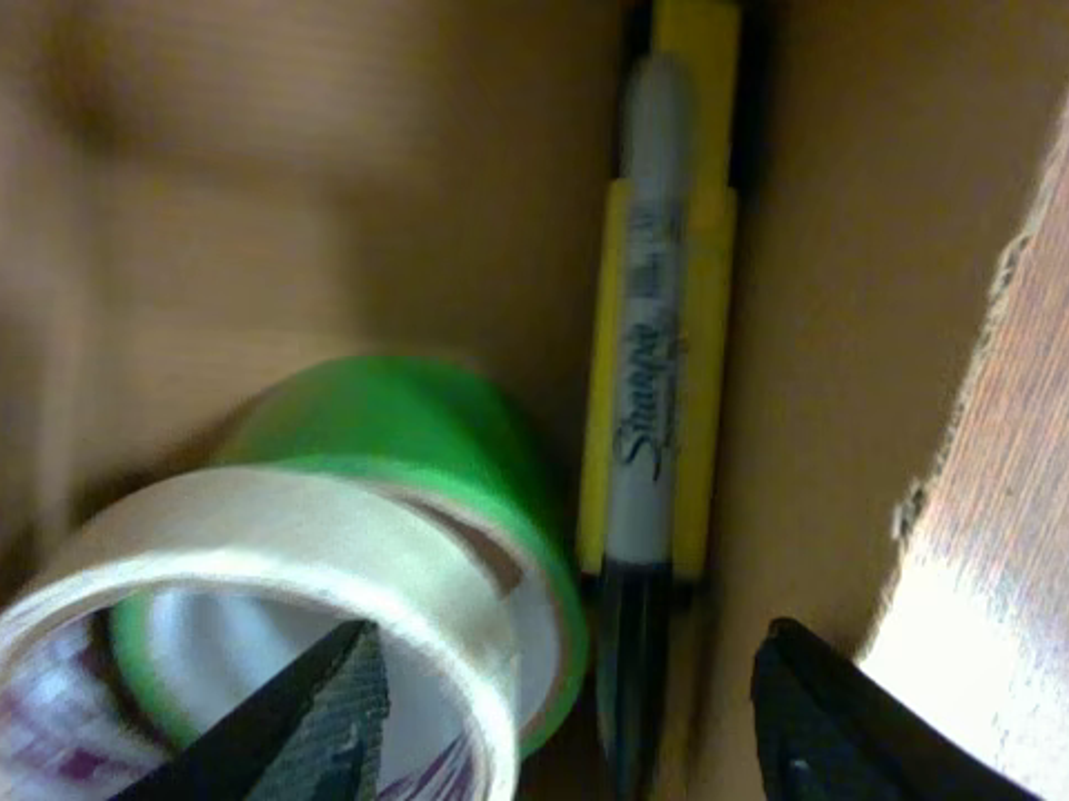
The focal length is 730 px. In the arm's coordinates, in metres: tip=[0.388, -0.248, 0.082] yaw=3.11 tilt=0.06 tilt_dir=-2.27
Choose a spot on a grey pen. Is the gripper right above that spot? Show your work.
Grey pen: pixel (658, 99)
Going straight down, the gripper lands at: (566, 394)
Gap right in the picture: about 0.016 m
Gap up in the picture: about 0.068 m
Picture right, in the arm's axes = (cos(yaw), sin(yaw)) = (cos(3.11), sin(3.11)) = (-1.000, 0.032)
Picture up, in the arm's axes = (-sin(yaw), cos(yaw)) = (-0.032, -1.000)
Move = gap right * picture right + gap up * picture up = 0.016 * (-1.000, 0.032) + 0.068 * (-0.032, -1.000) = (-0.018, -0.067) m
Target = tip + move = (0.388, -0.248) + (-0.018, -0.067) = (0.370, -0.315) m
Length of the move = sqrt((-0.018)^2 + (-0.067)^2) = 0.069 m
Lined up (within 0.02 m)? 0.069 >= 0.02, so no
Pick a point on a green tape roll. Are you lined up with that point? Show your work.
Green tape roll: pixel (410, 437)
Going straight down, the gripper lands at: (566, 394)
Gap right in the picture: about -0.030 m
Gap up in the picture: about 0.007 m (measured in the arm's xy plane; from this camera angle, the point appears below the landing spot)
Picture right, in the arm's axes = (cos(yaw), sin(yaw)) = (cos(3.11), sin(3.11)) = (-1.000, 0.032)
Picture up, in the arm's axes = (-sin(yaw), cos(yaw)) = (-0.032, -1.000)
Move = gap right * picture right + gap up * picture up = -0.030 * (-1.000, 0.032) + 0.007 * (-0.032, -1.000) = (0.030, -0.008) m
Target = tip + move = (0.388, -0.248) + (0.030, -0.008) = (0.418, -0.256) m
Length of the move = sqrt(0.030^2 + (-0.008)^2) = 0.031 m
Lined up (within 0.02 m)? 0.031 >= 0.02, so no
